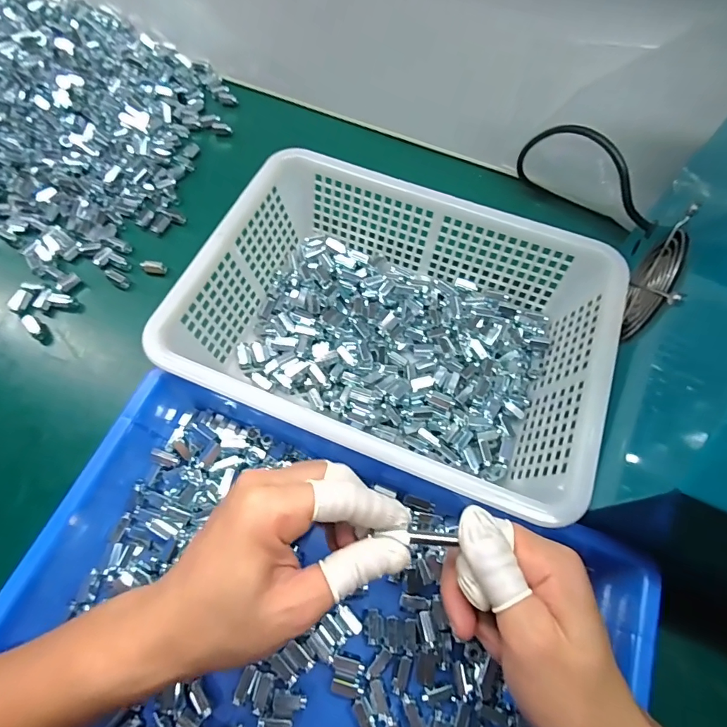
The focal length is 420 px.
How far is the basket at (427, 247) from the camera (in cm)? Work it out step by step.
Edge pixels: (152, 315), (593, 491)
Physical span ≈ 40.0 cm
Span in pixels = √((593 - 152)² + (491 - 315)²) = 475 px
Depth = focal length · physical span / span in pixels = 420 · 40.0 / 475 = 35.4 cm
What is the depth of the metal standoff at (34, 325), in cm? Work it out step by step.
Edge pixels: (22, 316), (45, 337)
Physical span ≈ 2.9 cm
Span in pixels = √((45 - 22)² + (337 - 316)²) = 31 px
Depth = focal length · physical span / span in pixels = 420 · 2.9 / 31 = 39.3 cm
